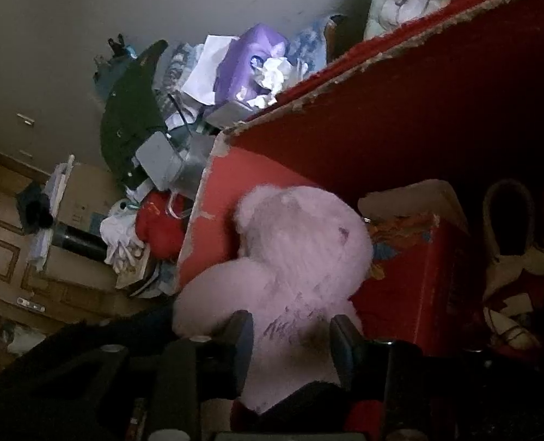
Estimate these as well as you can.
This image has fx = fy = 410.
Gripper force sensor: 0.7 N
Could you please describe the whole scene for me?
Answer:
The camera looks down at a tilted angle into a red box with worn edges, where a fuzzy pale pink stuffed toy lies near the dark fingers of a gripper. Other items, including something beige, are also in the box. Outside it, the dimly lit background is cluttered with mixed objects, including something purple and something red.
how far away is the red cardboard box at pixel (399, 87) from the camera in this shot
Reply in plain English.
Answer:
The distance between the camera and the red cardboard box at pixel (399, 87) comes out to 15.1 centimetres.
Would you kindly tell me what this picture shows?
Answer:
A pale pink plush toy sits inside a red box, with dark gripper fingers at the bottom of the view and assorted clutter beyond.
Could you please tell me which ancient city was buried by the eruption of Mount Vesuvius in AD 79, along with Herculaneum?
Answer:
Pompeii was buried by that eruption along with Herculaneum.
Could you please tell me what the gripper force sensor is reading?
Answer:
The gripper force sensor is reading 0.7 N.
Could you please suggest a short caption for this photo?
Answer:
Plush toy in a box
